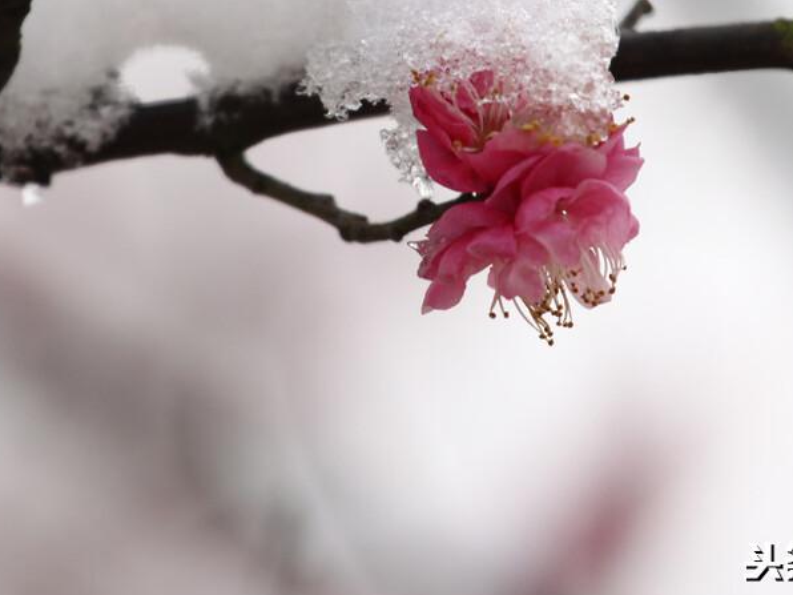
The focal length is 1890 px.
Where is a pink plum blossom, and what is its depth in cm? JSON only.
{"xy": [520, 202], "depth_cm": 19.3}
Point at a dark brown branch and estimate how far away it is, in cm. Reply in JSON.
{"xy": [329, 204], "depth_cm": 21.1}
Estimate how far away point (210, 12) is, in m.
0.219
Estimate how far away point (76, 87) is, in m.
0.220
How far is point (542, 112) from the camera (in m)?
0.193
